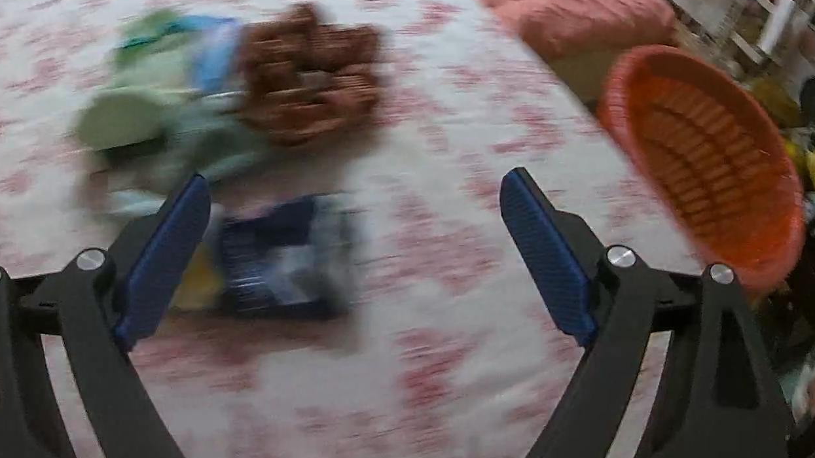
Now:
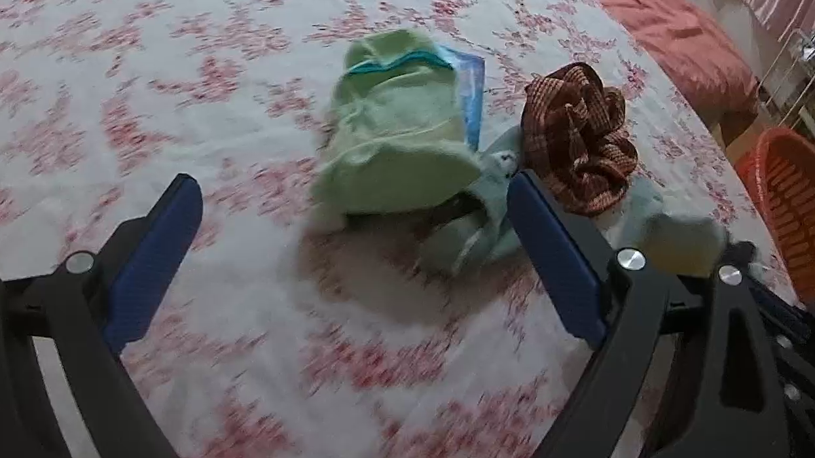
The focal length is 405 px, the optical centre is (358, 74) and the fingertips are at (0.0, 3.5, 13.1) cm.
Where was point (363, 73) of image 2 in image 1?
[133, 46]
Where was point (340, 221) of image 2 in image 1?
[103, 161]
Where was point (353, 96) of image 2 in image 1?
[125, 66]
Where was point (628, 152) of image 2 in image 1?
[375, 82]
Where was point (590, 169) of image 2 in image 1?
[306, 99]
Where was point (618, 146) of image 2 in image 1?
[358, 77]
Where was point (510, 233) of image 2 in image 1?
[229, 159]
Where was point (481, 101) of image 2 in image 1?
[228, 55]
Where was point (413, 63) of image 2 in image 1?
[170, 32]
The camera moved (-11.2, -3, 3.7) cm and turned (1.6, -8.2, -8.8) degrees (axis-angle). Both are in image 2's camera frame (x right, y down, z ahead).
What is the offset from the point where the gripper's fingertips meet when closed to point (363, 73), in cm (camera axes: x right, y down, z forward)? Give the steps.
In image 1: (133, 46)
Lens distortion: too large to triangulate
Depth by eye: about 20.9 cm
Right of the camera = (x - centre x) * depth / focal length = (363 - 358) * 20.9 / 405 = 0.3 cm
Down from the camera = (y - centre y) * depth / focal length = (73 - 74) * 20.9 / 405 = -0.1 cm
Offset = (right, down, depth) - fingertips = (0.3, -0.1, 20.9) - (0.0, 3.5, 13.1) = (0.3, -3.6, 7.8) cm
Between the fingers? no
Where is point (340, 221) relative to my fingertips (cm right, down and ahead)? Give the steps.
In image 1: (103, 161)
Lens distortion: too large to triangulate
Depth by eye: about 16.5 cm
Right of the camera: about -0.8 cm
Down from the camera: about 6.3 cm
Offset = (right, down, depth) - fingertips = (-0.8, 6.3, 16.5) - (0.0, 3.5, 13.1) = (-0.8, 2.8, 3.4) cm
Between the fingers? no
